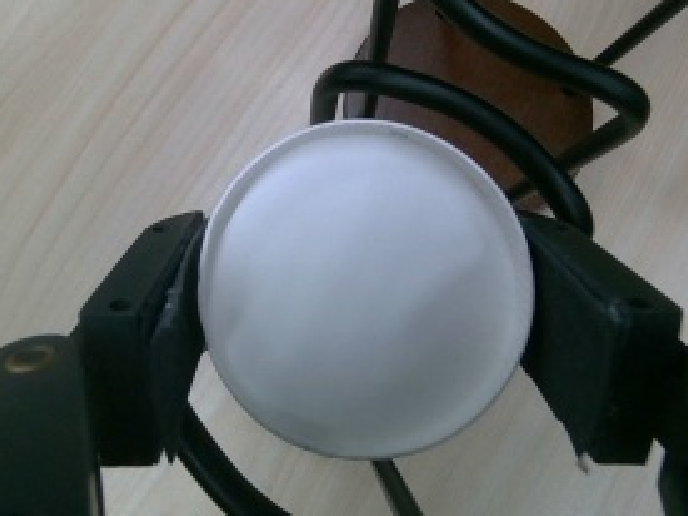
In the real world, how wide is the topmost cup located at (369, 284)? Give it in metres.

0.050 metres

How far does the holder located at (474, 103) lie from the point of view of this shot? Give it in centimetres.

10.8 centimetres

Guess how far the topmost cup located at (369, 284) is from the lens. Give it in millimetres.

81 millimetres

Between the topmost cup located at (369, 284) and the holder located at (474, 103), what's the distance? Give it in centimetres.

4.8 centimetres

